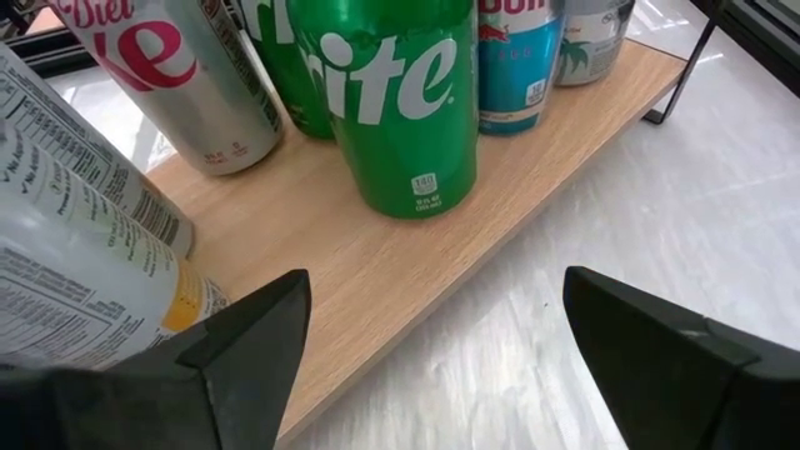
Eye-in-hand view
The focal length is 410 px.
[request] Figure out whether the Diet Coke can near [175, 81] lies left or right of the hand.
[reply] left
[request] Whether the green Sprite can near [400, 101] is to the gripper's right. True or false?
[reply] false
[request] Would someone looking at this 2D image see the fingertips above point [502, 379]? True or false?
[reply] true
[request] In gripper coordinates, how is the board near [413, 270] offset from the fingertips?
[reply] 0.004 m left, then 0.032 m down, then 0.077 m forward
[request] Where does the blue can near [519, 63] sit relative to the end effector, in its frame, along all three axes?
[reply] 0.045 m right, then 0.060 m up, then 0.105 m forward
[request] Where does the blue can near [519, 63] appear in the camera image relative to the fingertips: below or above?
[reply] above
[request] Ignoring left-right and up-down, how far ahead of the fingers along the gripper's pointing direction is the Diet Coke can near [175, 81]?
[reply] 0.099 m
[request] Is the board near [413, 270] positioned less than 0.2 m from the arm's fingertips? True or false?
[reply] true
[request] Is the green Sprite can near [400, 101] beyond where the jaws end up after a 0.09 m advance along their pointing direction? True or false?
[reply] false
